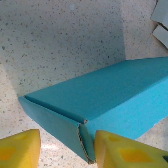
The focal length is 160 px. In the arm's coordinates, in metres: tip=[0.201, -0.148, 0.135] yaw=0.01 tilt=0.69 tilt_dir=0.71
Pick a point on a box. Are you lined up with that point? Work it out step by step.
Box: pixel (119, 88)
Where the gripper would land if lowered straight down: (14, 103)
Offset right in the picture: about 0.063 m
Offset up in the picture: about 0.024 m
Picture right, in the arm's axes = (cos(yaw), sin(yaw)) = (cos(0.01), sin(0.01)) = (1.000, 0.010)
Picture up, in the arm's axes = (-sin(yaw), cos(yaw)) = (-0.010, 1.000)
Move = offset right * picture right + offset up * picture up = 0.063 * (1.000, 0.010) + 0.024 * (-0.010, 1.000) = (0.063, 0.025) m
Goal = tip + move = (0.201, -0.148) + (0.063, 0.025) = (0.264, -0.123) m
Distance to move = sqrt(0.063^2 + 0.025^2) = 0.068 m
Lined up (within 0.02 m)? 0.068 >= 0.02, so no
